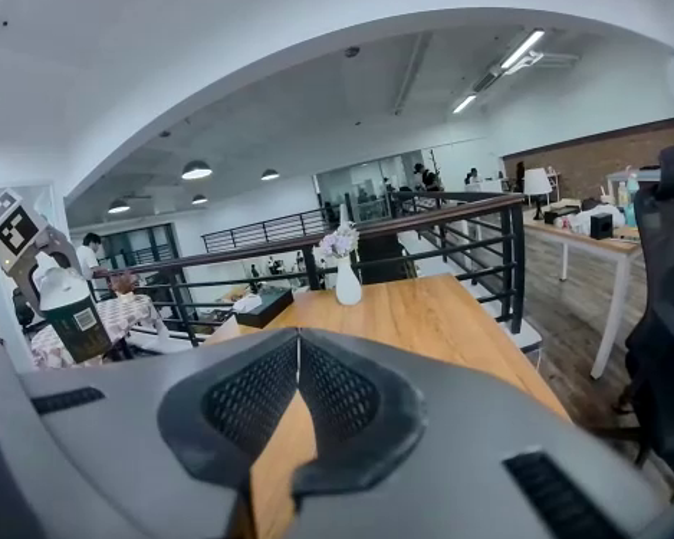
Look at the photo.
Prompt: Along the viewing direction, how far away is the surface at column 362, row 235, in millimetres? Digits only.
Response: 1218

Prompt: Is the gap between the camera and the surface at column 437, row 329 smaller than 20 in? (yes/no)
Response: no

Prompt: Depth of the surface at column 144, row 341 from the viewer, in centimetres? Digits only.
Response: 192.4

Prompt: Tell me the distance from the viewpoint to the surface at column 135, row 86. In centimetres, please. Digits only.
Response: 96.9

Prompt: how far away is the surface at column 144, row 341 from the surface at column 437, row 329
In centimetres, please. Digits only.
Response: 285.1

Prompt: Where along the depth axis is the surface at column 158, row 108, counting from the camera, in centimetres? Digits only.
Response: 102.0

